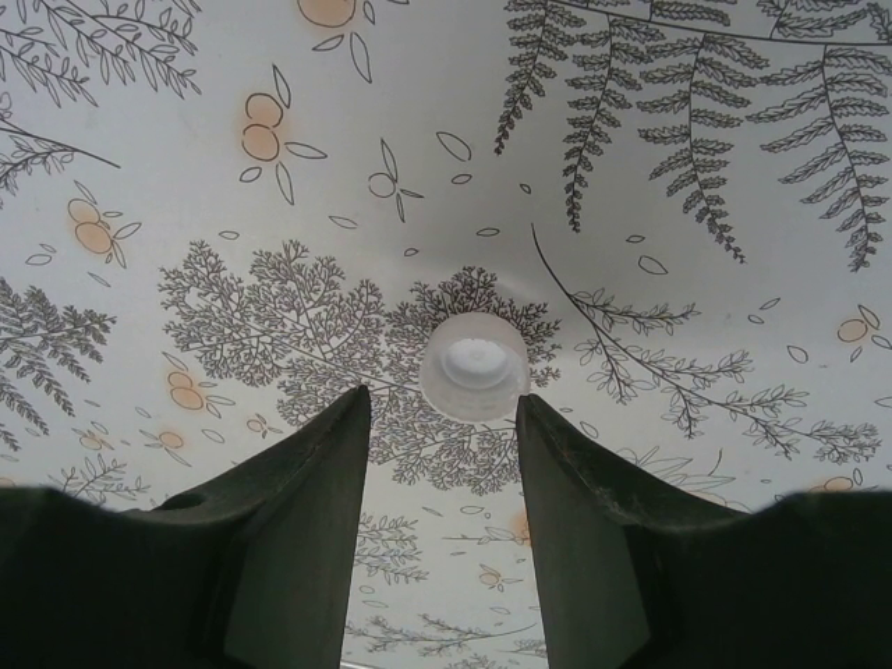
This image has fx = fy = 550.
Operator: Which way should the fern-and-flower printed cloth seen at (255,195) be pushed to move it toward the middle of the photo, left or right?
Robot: right
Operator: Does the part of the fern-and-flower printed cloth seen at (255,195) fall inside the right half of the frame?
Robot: no
